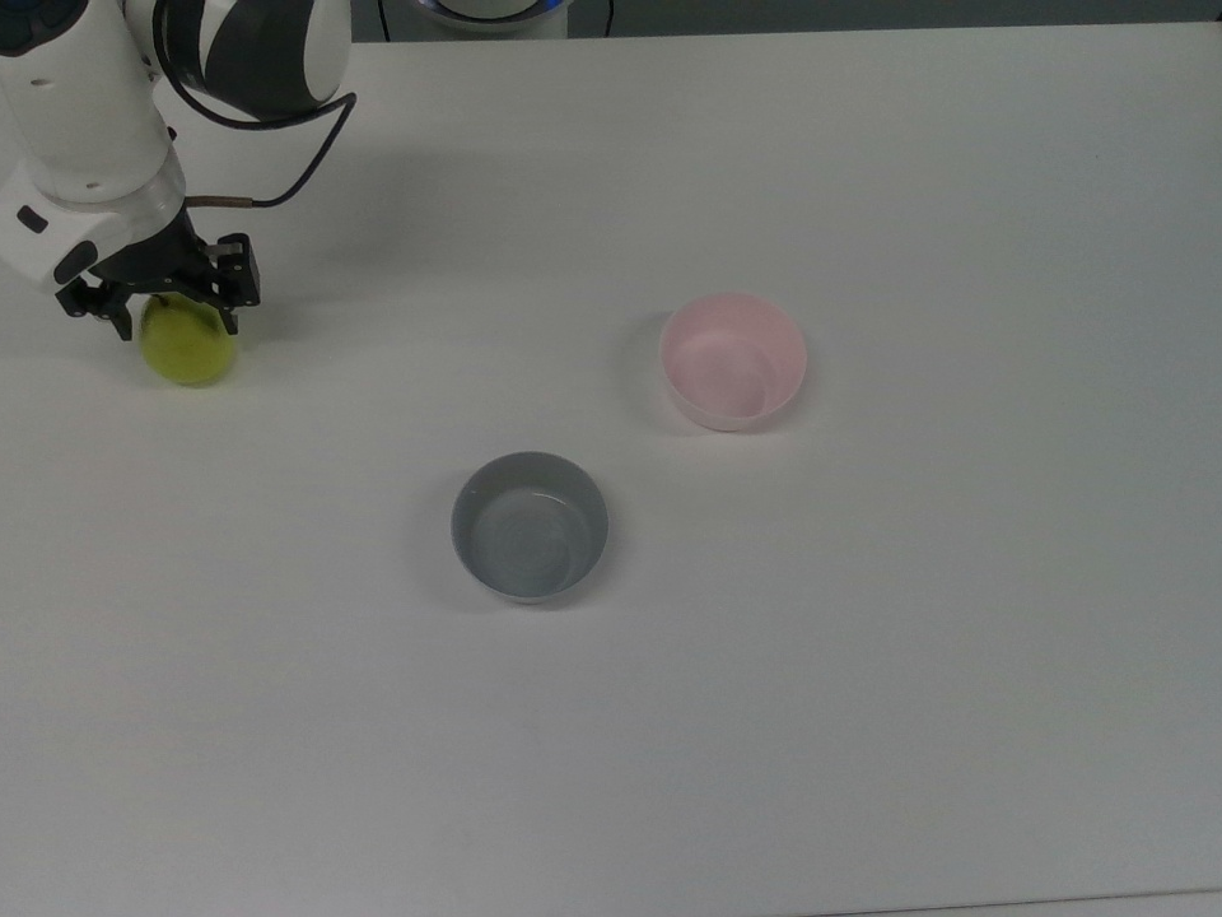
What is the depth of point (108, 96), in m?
0.62
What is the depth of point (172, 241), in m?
0.76
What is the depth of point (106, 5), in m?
0.60
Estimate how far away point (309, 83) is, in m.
0.67
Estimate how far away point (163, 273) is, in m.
0.78
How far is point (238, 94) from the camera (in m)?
0.67
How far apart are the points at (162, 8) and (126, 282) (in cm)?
20.3
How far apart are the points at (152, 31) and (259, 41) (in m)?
0.07
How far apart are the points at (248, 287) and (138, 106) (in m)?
0.21
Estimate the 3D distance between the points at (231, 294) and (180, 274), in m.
0.05
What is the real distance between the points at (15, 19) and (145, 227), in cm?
16.3
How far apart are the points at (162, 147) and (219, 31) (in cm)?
9.1
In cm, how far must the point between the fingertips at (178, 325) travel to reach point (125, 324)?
4.0
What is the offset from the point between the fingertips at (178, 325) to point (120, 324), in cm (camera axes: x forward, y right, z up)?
-3.1, -3.4, -0.3
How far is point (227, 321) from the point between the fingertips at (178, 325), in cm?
4.6
